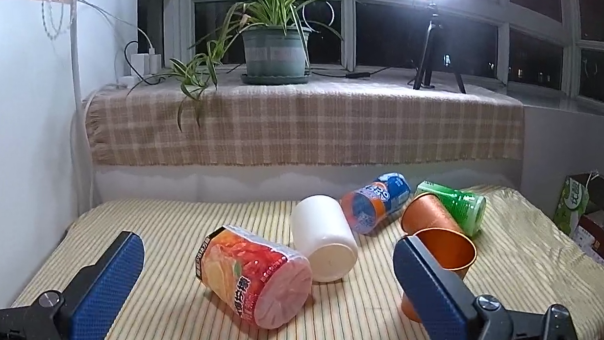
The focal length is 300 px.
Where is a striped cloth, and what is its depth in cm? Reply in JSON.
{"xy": [322, 122], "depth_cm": 50.8}
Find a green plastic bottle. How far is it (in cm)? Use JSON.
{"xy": [466, 207], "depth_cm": 36.8}
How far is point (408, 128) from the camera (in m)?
0.51
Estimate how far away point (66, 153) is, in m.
0.47
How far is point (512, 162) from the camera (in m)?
0.54
